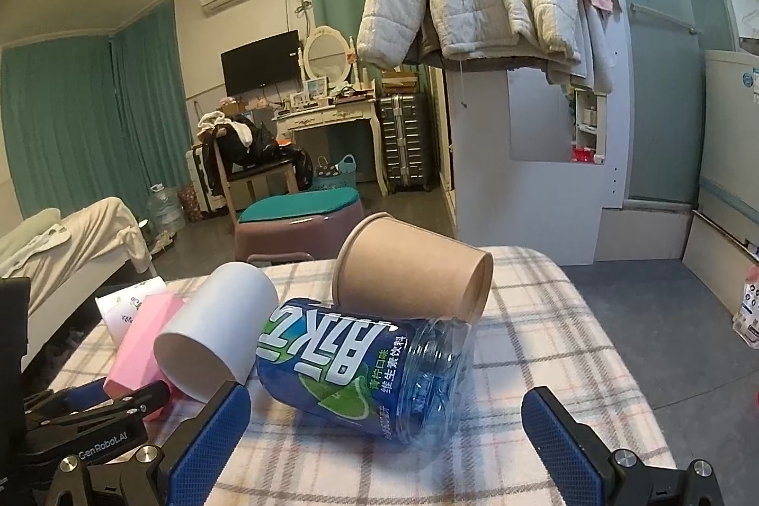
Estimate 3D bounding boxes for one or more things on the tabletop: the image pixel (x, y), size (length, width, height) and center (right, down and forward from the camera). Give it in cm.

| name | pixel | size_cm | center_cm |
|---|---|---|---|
| blue plastic bottle | [403, 381] | [10.6, 4.5, 6.8] | [-1.0, 6.9, 16.0] |

